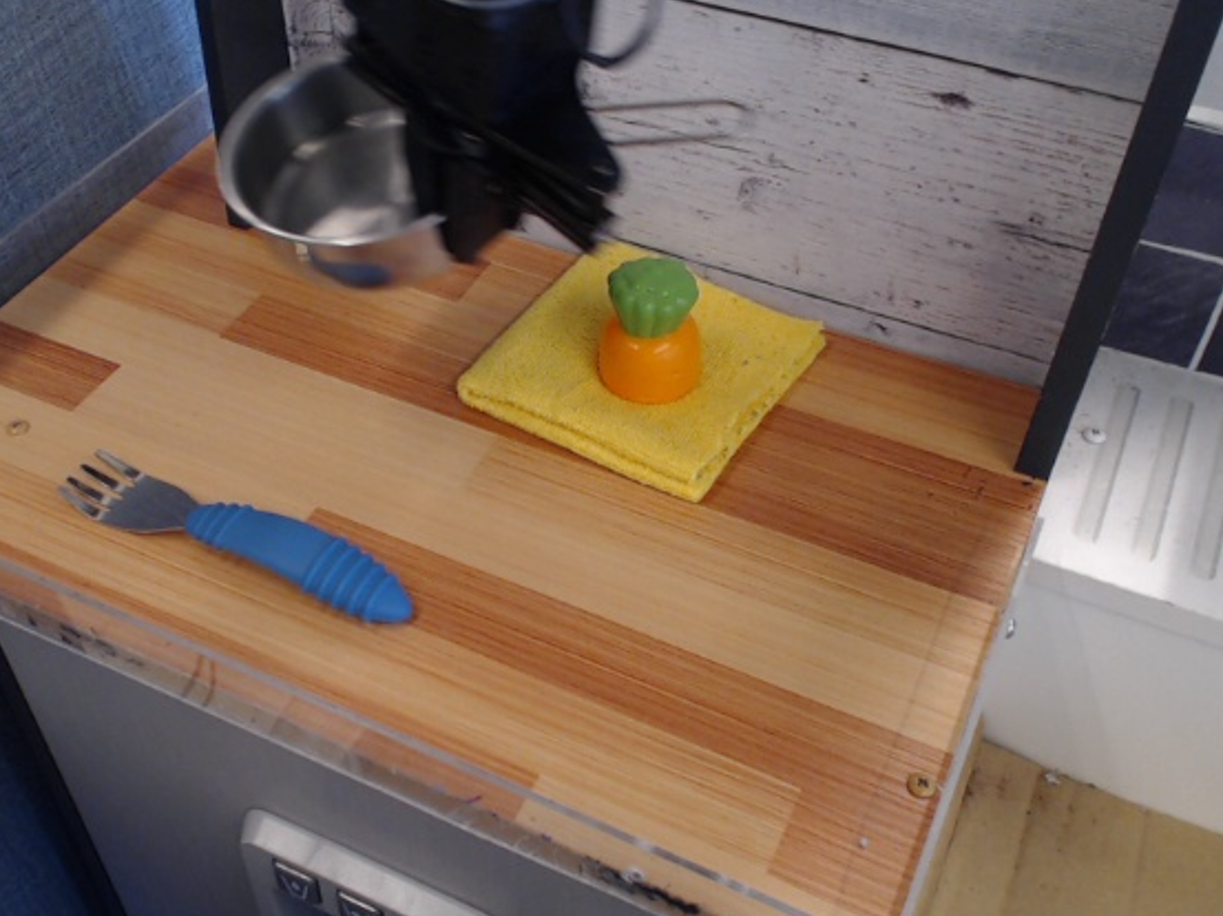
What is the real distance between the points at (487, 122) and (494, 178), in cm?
1.7
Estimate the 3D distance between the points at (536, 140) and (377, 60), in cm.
6.7
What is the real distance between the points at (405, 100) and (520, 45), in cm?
5.0
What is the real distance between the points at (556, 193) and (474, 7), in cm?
6.8
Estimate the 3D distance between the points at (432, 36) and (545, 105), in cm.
3.7
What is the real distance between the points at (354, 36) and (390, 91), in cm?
1.9
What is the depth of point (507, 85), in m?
0.364
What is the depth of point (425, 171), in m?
0.403
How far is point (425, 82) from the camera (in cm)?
37.6
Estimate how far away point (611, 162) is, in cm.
36.7
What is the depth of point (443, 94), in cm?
37.4
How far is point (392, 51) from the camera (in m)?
0.381
